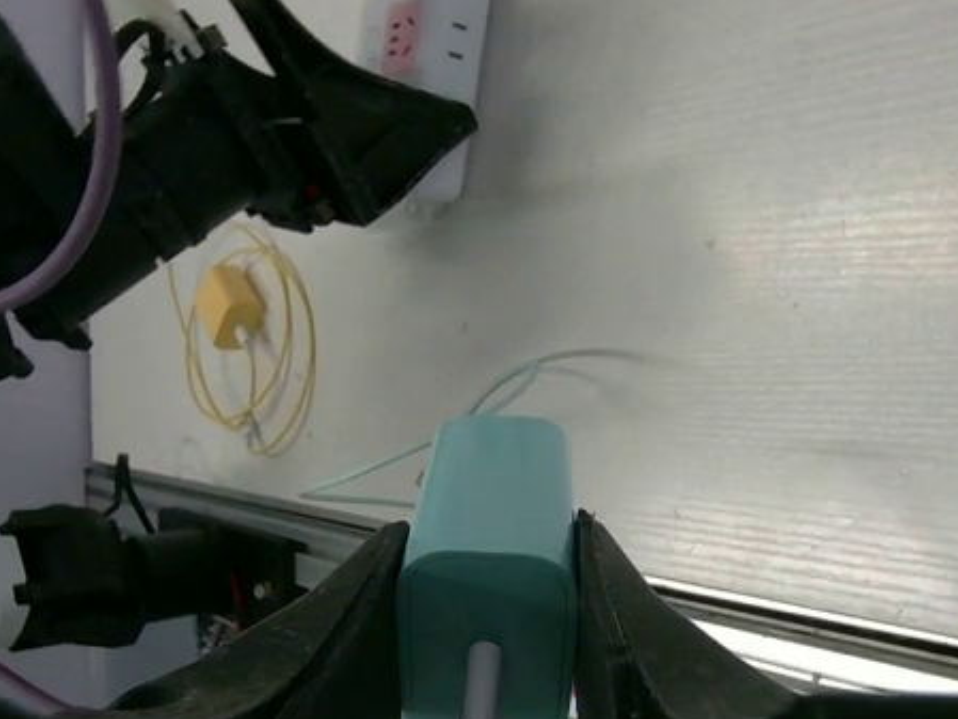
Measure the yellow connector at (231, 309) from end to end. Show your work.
Real span ≈ 5.0 cm
Endpoints: (209, 272), (246, 334)
Apparent span = √((246 − 209)² + (334 − 272)²) = 72 px
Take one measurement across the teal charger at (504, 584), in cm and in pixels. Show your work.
Real span ≈ 2.5 cm
Endpoints: (400, 584), (575, 584)
Apparent span = 575 − 400 = 175 px
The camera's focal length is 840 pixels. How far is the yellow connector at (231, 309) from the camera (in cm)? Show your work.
Depth = focal length × real span ÷ apparent span = 840 × 5.0 ÷ 72 = 58.3 cm
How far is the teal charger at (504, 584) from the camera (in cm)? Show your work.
Depth = focal length × real span ÷ apparent span = 840 × 2.5 ÷ 175 = 12.0 cm
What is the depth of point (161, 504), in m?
0.70
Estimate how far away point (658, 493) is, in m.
0.35
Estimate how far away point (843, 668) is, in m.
0.30
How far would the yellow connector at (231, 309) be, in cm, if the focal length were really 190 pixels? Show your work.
Depth = focal length × real span ÷ apparent span = 190 × 5.0 ÷ 72 = 13.2 cm
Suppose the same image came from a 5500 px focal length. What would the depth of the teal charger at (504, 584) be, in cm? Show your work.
Depth = focal length × real span ÷ apparent span = 5500 × 2.5 ÷ 175 = 78.6 cm
